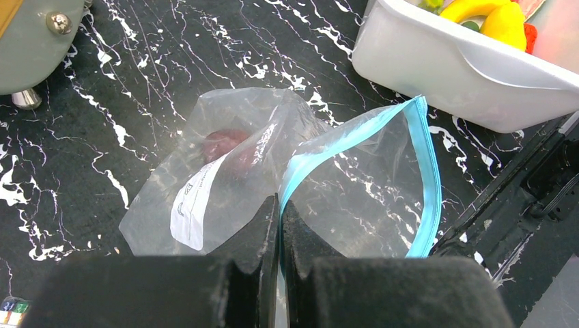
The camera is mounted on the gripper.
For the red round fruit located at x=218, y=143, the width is 3.0 centimetres.
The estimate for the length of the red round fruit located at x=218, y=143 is 5.4 centimetres.
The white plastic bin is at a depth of 32.4 centimetres.
